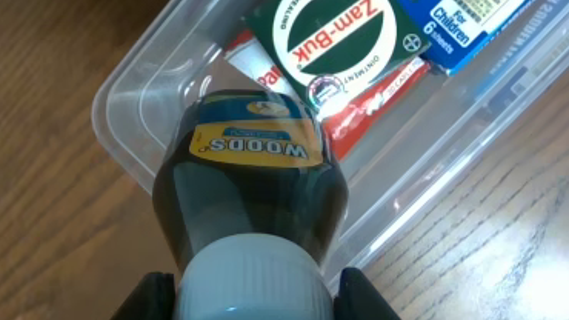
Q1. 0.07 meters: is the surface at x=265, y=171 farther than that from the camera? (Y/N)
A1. Y

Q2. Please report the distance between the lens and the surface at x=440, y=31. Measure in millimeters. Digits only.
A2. 260

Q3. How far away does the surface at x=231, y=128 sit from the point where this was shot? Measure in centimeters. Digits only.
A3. 12.7

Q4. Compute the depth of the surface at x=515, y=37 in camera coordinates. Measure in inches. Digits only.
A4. 11.1

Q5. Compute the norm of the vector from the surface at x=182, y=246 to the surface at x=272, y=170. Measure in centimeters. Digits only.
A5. 2.6

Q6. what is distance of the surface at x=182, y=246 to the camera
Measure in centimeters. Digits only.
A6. 10.2

